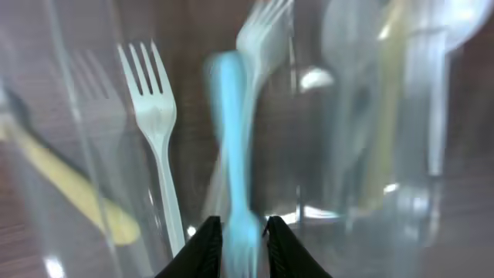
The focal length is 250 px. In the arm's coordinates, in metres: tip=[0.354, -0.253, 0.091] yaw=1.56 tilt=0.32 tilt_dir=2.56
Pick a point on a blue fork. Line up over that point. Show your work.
Blue fork: at (230, 131)
Where the gripper would land: (224, 160)
Offset right in the picture ≈ 0.004 m
Offset up in the picture ≈ 0.021 m
Picture right, in the arm's axes = (cos(yaw), sin(yaw)) = (cos(1.56), sin(1.56)) = (0.011, 1.000)
Picture up, in the arm's axes = (-sin(yaw), cos(yaw)) = (-1.000, 0.011)
Move = offset right * picture right + offset up * picture up = 0.004 * (0.011, 1.000) + 0.021 * (-1.000, 0.011) = (-0.021, 0.004) m
Goal = tip + move = (0.354, -0.253) + (-0.021, 0.004) = (0.333, -0.249) m
Distance to move = sqrt((-0.021)^2 + 0.004^2) = 0.021 m
Already lined up (within 0.02 m)? 0.021 >= 0.02, so no
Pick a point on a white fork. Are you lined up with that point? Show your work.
White fork: at (153, 123)
Where the gripper would land: (224, 160)
Offset right in the picture ≈ -0.050 m
Offset up in the picture ≈ 0.027 m
Picture right, in the arm's axes = (cos(yaw), sin(yaw)) = (cos(1.56), sin(1.56)) = (0.011, 1.000)
Picture up, in the arm's axes = (-sin(yaw), cos(yaw)) = (-1.000, 0.011)
Move = offset right * picture right + offset up * picture up = -0.050 * (0.011, 1.000) + 0.027 * (-1.000, 0.011) = (-0.028, -0.050) m
Goal = tip + move = (0.354, -0.253) + (-0.028, -0.050) = (0.326, -0.303) m
Distance to move = sqrt((-0.028)^2 + (-0.050)^2) = 0.057 m
Lined up (within 0.02 m)? 0.057 >= 0.02, so no
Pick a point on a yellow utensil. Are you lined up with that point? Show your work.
Yellow utensil: at (73, 189)
Where the gripper would land: (224, 160)
Offset right in the picture ≈ -0.108 m
Offset up in the picture ≈ -0.020 m
Picture right, in the arm's axes = (cos(yaw), sin(yaw)) = (cos(1.56), sin(1.56)) = (0.011, 1.000)
Picture up, in the arm's axes = (-sin(yaw), cos(yaw)) = (-1.000, 0.011)
Move = offset right * picture right + offset up * picture up = -0.108 * (0.011, 1.000) + (-0.020) * (-1.000, 0.011) = (0.019, -0.108) m
Goal = tip + move = (0.354, -0.253) + (0.019, -0.108) = (0.373, -0.361) m
Distance to move = sqrt(0.019^2 + (-0.108)^2) = 0.110 m
Lined up (within 0.02 m)? 0.110 >= 0.02, so no
